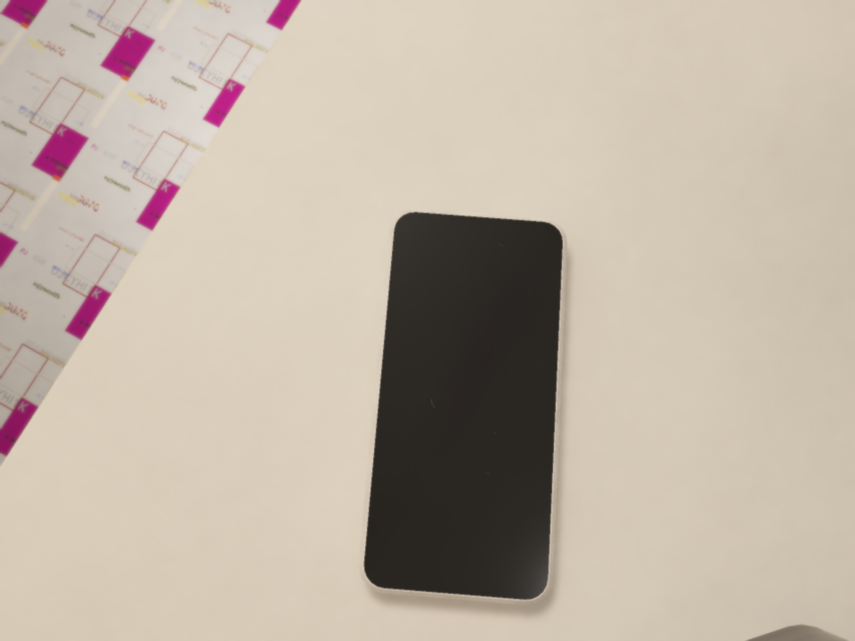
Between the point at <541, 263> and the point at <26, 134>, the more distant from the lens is the point at <26, 134>.
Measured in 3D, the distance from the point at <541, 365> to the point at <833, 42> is 191 millimetres.
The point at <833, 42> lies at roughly 311 millimetres from the camera.
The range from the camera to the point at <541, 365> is 276 millimetres.
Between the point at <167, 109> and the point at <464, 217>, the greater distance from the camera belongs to the point at <167, 109>.
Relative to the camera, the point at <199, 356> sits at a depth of 285 millimetres.
